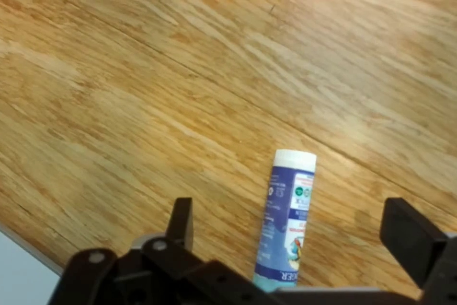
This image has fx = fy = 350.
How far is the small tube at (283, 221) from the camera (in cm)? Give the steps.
Actual size ≈ 2.2 cm
Endpoints: (264, 218), (305, 225)
Size in pixels = √((305 - 264)² + (225 - 218)²) = 42 px
Depth = focal length · actual size / size in pixels = 350 · 2.2 / 42 = 18.3 cm
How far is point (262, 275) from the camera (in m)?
0.20
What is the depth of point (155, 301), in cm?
11.7
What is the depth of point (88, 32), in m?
0.24
